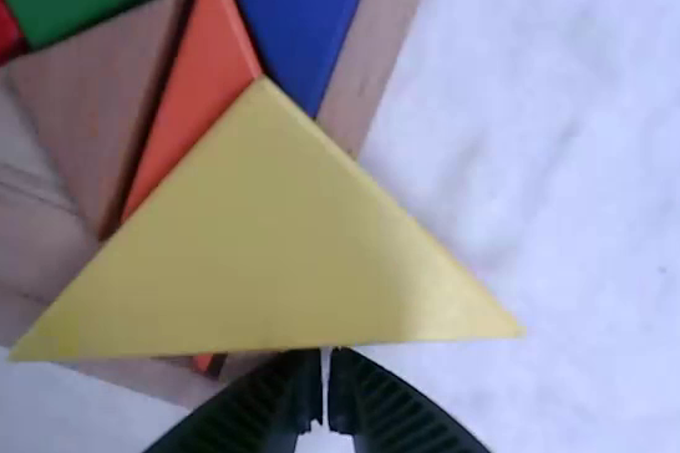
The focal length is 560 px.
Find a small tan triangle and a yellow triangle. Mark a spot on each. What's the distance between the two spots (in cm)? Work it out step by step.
Small tan triangle: at (86, 90), depth ≈ 9.7 cm
Yellow triangle: at (267, 245), depth ≈ 10.1 cm
Gap across the image ≈ 4.0 cm
Depth gap = 10.1 - 9.7 = 0.4 cm
Total distance = √(gap across the image² + depth gap²) = √(4.0² + 0.4²) = 4.0 cm
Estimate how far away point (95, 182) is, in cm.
10.3
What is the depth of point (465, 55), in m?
0.10
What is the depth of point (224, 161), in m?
0.10
